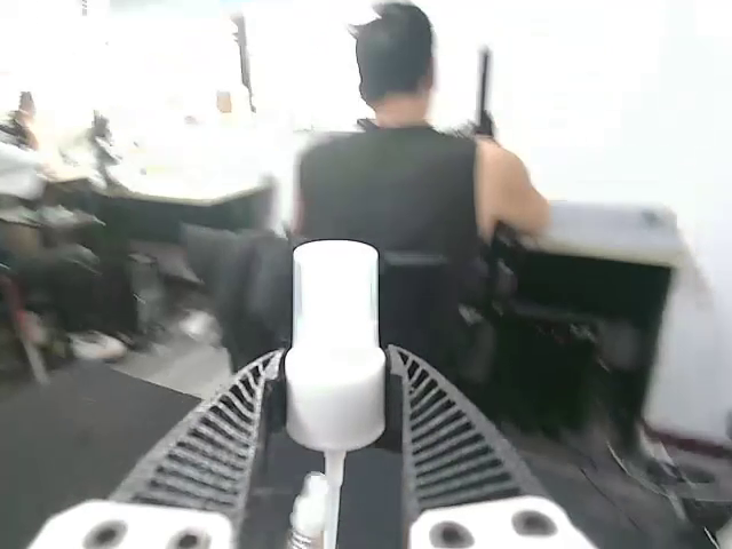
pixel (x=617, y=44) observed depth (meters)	1.36
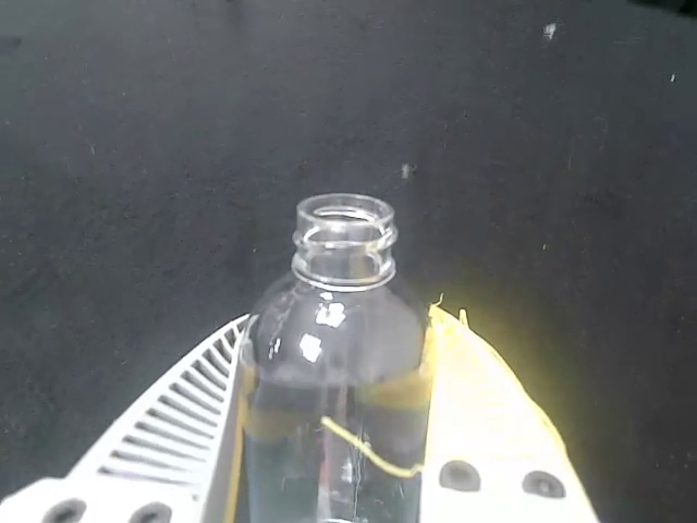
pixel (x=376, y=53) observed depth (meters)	0.34
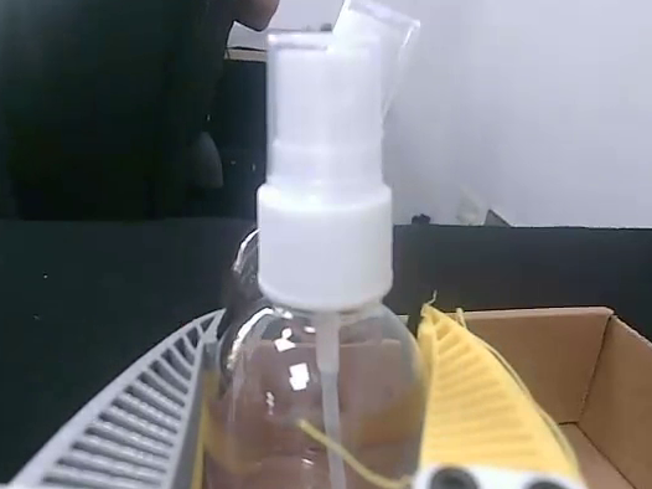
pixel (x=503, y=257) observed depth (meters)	0.40
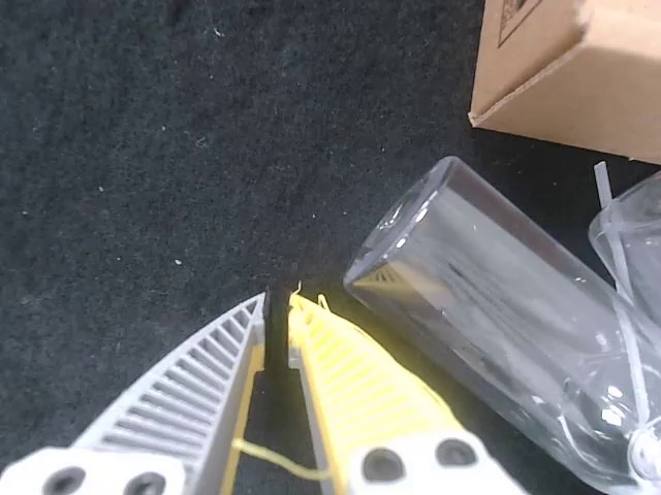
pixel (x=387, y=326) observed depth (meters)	0.13
